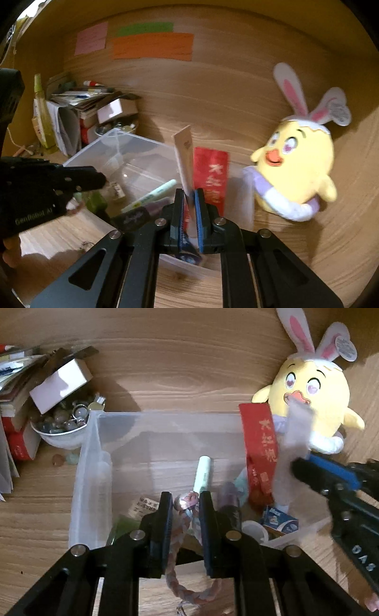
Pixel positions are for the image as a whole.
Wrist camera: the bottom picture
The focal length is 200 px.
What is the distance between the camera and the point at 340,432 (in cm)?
30.5

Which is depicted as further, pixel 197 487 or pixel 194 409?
pixel 194 409

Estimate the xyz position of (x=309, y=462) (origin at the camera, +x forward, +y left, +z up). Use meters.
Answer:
(0.135, -0.095, -0.002)

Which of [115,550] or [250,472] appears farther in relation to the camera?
[250,472]

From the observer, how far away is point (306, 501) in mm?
255

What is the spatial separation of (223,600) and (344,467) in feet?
0.52

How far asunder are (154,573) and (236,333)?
0.33 metres

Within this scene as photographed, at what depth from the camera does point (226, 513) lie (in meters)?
0.17

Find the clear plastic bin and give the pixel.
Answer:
(86,466)

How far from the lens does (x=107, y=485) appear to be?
211 millimetres

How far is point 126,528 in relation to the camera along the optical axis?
0.439ft

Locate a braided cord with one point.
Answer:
(180, 529)

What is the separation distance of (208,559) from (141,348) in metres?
0.28

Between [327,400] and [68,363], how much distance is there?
1.161 ft

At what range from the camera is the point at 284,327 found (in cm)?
26.4

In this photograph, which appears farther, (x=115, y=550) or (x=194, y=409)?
(x=194, y=409)

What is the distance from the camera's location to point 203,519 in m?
0.09

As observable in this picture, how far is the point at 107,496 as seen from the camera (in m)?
0.20

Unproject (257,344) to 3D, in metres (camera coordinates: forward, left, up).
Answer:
(0.284, -0.121, 0.204)
